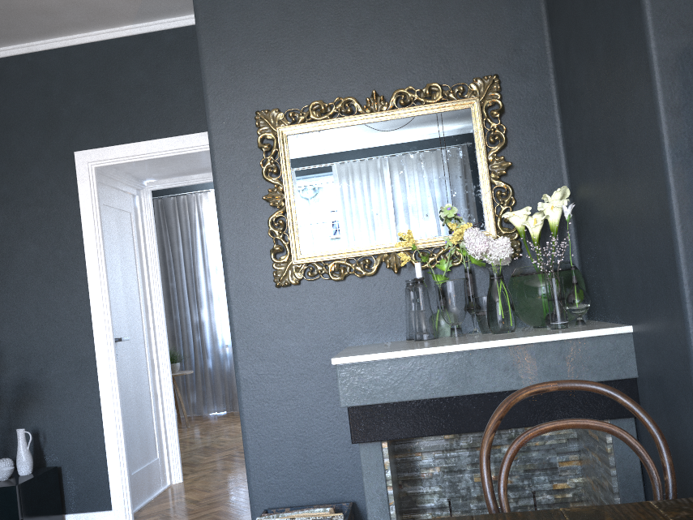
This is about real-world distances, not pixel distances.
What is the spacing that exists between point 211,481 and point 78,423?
3.91ft

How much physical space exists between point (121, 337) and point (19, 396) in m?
0.71

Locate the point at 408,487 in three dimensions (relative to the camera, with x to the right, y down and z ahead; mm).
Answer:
(256, 943, 2966)

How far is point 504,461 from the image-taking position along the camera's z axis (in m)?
1.56

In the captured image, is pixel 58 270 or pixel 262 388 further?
pixel 58 270

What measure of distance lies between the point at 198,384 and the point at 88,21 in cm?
550

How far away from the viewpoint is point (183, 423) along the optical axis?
828cm

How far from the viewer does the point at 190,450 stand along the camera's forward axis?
21.2 feet

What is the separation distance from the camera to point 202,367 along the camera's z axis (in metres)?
8.95

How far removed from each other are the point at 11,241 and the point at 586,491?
11.7 ft

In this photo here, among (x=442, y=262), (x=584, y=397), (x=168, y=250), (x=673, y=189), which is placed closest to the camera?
(x=673, y=189)

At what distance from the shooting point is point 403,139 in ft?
10.1

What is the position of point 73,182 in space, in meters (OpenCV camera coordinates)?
(-1.69, -0.48, 4.41)

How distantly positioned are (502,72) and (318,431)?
170cm

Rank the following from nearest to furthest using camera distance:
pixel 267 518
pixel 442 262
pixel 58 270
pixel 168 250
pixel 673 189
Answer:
pixel 673 189, pixel 267 518, pixel 442 262, pixel 58 270, pixel 168 250

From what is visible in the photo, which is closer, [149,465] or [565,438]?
[565,438]

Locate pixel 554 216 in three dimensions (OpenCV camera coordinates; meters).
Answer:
(0.80, -0.17, 2.79)

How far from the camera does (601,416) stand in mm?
2387

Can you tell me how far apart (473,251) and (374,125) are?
0.78 m

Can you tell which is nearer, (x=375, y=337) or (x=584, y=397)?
(x=584, y=397)

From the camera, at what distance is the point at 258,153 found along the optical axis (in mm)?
3142

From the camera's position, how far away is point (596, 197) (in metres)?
2.61

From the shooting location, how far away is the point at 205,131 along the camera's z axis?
4349 mm
